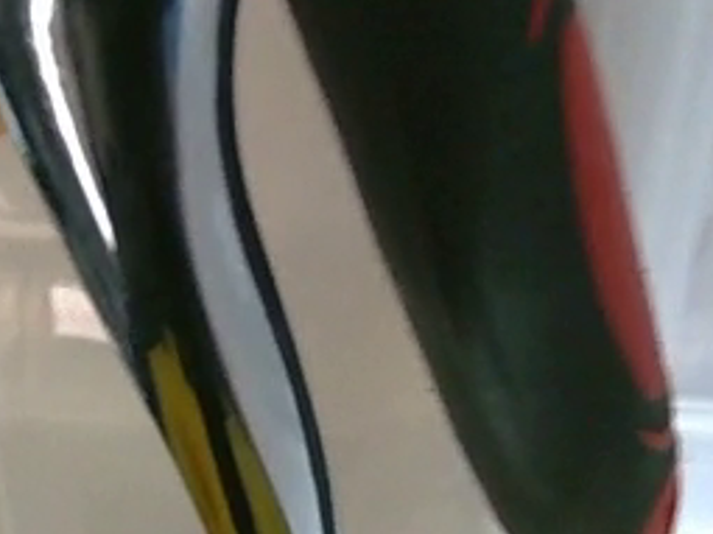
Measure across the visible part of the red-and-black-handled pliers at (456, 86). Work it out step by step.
True size: about 1.7 cm
Edge pixels: (337, 122), (589, 48)
Size in pixels = sqrt((589 - 337)^2 + (122 - 48)^2) = 263 px
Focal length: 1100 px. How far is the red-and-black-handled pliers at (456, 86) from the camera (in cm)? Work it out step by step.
Distance from the camera = focal length * true size / size in pixels = 1100 * 1.7 / 263 = 7.1 cm
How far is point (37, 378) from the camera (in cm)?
19.6
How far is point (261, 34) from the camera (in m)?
0.158
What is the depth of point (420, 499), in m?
0.203
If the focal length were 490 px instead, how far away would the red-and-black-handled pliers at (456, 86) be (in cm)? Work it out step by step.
Distance from the camera = focal length * true size / size in pixels = 490 * 1.7 / 263 = 3.2 cm
